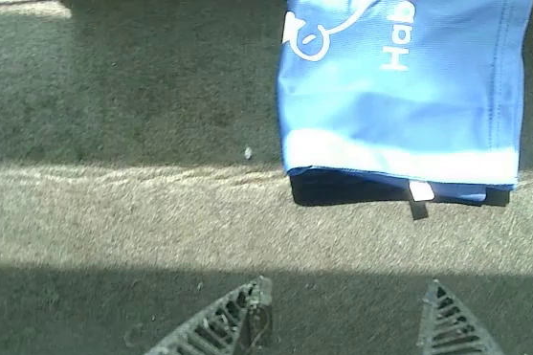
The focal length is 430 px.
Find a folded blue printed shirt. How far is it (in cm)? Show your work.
Position in the image: (402, 95)
Endpoints: (277, 102), (522, 102)
Apparent size = 522 - 277 = 245 px
Real size ≈ 18.7 cm
Depth = focal length × real size / apparent size = 430 × 18.7 / 245 = 32.8 cm
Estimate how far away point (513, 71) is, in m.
0.33
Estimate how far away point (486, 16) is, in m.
0.33
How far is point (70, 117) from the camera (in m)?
0.31
